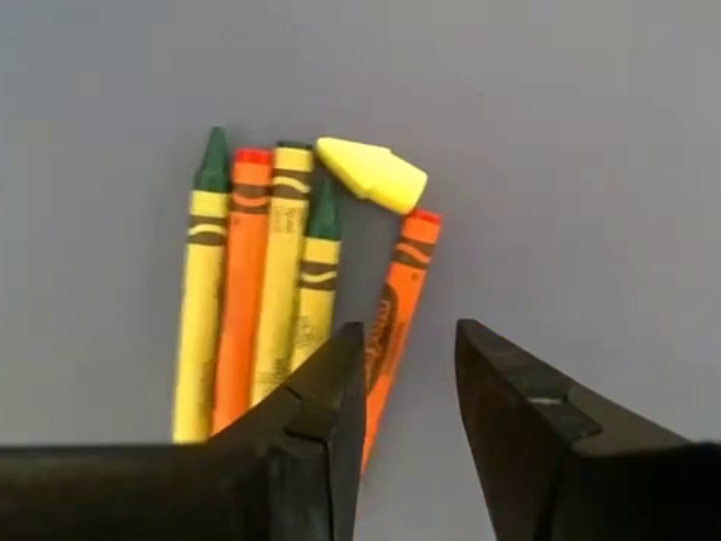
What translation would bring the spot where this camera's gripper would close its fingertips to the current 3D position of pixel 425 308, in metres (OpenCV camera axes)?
(0.005, -0.008, 0.014)

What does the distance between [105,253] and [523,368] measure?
0.308 feet

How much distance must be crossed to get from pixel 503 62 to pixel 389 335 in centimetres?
7.1

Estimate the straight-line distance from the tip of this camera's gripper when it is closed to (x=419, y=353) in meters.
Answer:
0.017

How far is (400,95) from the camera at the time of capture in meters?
0.114

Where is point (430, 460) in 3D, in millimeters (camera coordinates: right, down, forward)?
(19, 51, 131)

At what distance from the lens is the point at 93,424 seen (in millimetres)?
119

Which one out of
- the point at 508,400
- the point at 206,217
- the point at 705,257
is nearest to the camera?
the point at 508,400

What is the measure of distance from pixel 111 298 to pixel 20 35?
60mm

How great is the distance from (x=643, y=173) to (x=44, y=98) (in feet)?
0.469

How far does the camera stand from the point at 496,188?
120 millimetres

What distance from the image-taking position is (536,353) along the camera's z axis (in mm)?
129

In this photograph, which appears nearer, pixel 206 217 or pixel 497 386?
pixel 497 386

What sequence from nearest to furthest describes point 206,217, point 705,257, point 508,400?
point 508,400
point 206,217
point 705,257

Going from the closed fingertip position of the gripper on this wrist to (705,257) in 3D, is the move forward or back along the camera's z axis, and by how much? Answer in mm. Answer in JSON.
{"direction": "forward", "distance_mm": 20}

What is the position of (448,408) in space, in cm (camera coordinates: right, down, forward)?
(2.3, 3.6, 12.9)

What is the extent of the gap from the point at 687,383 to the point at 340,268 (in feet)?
0.338

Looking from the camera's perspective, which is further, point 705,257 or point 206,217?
point 705,257

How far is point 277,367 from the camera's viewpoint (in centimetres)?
11.6

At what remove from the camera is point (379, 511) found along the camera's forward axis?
132mm

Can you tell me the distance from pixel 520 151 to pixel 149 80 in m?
0.088

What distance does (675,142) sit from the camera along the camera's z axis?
0.404 ft

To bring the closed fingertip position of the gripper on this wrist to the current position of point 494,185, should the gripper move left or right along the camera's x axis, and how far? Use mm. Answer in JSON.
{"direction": "right", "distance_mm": 22}

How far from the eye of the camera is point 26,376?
116mm

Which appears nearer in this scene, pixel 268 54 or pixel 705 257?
pixel 268 54

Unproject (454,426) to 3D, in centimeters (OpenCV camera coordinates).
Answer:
(2.5, 4.1, 13.0)

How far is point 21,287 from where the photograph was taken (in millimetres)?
112
